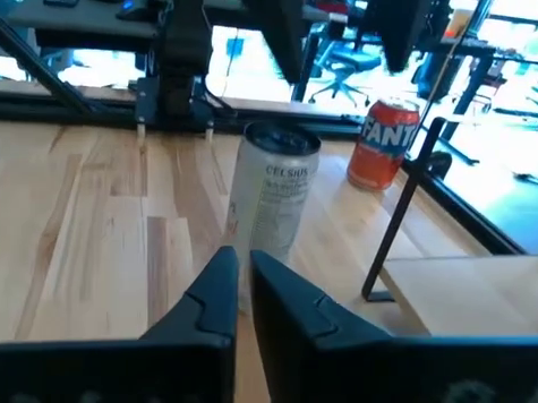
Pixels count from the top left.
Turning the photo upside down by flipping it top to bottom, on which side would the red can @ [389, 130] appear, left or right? right
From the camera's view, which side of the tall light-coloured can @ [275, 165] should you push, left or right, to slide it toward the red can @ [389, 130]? left
